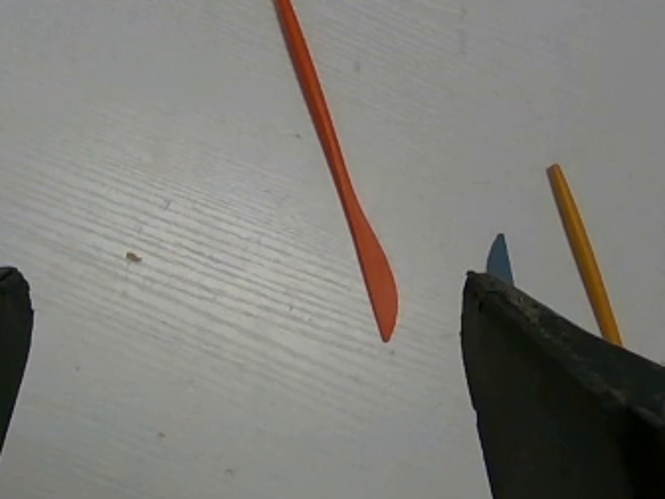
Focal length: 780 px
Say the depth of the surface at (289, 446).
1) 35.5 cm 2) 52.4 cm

1) 35.5 cm

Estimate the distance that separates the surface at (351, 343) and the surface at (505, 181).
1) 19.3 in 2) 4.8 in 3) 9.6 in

2) 4.8 in

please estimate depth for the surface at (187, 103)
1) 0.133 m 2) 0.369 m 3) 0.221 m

2) 0.369 m

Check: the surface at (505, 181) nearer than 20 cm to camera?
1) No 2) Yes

1) No

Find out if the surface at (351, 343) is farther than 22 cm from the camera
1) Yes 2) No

1) Yes

